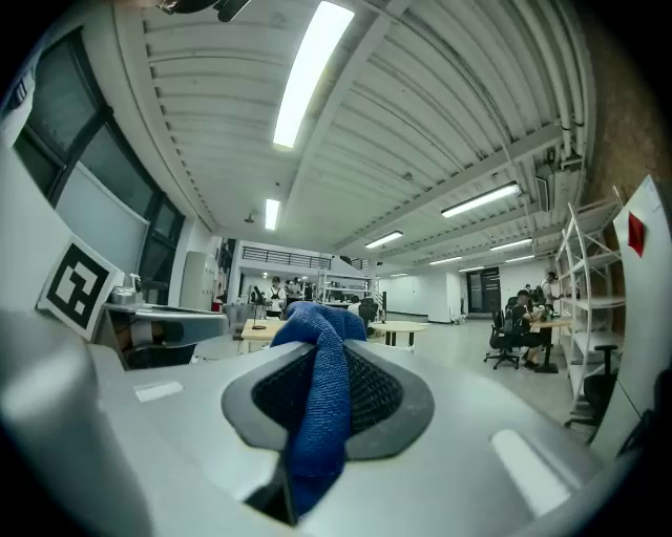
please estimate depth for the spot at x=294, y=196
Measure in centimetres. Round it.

219

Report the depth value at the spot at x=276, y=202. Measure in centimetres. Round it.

206

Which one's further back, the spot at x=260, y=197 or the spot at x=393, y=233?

spot at x=393, y=233

